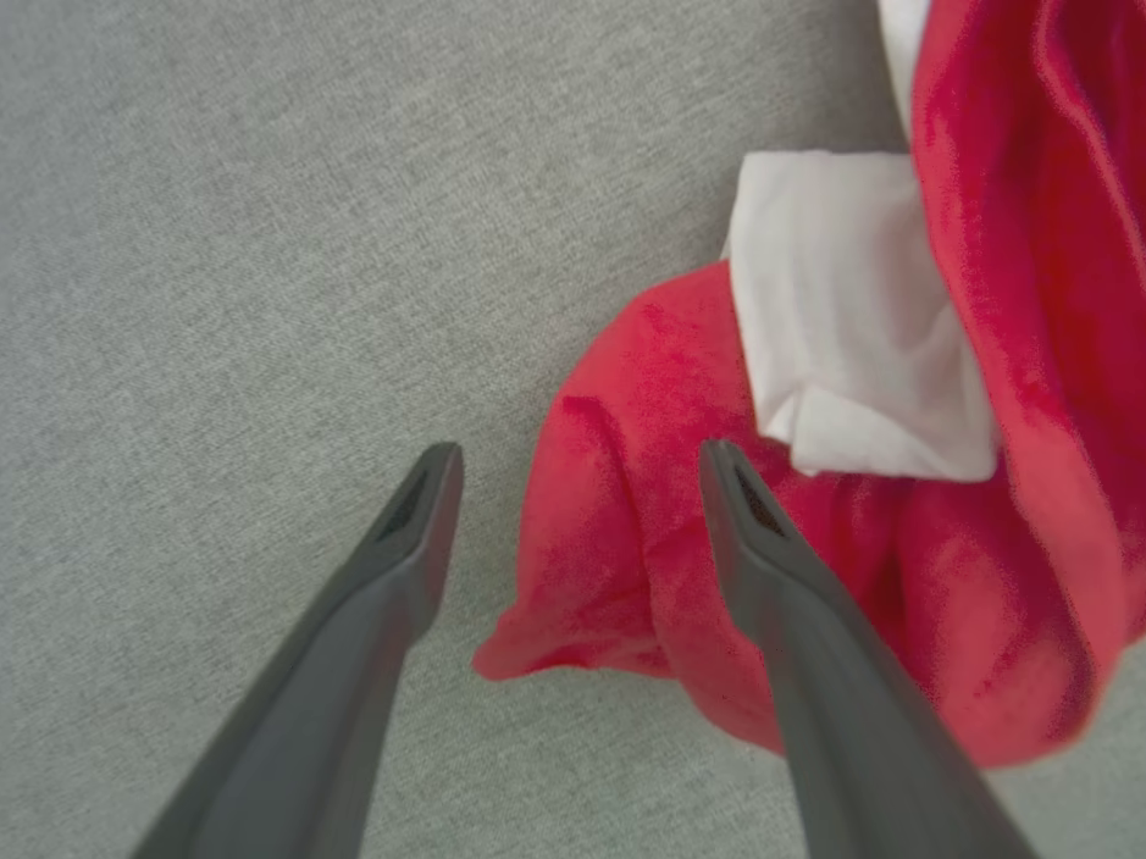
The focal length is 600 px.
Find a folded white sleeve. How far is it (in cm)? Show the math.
Pixel: (852, 330)
Endpoints: (824, 150), (885, 475)
Size in the image = √((885 − 824)² + (475 − 150)²) = 331 px
Actual size ≈ 6.3 cm
Depth = focal length × actual size ÷ size in the image = 600 × 6.3 ÷ 331 = 11.4 cm
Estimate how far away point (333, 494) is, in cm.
14.5
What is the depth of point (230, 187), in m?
0.14
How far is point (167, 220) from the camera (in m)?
0.14
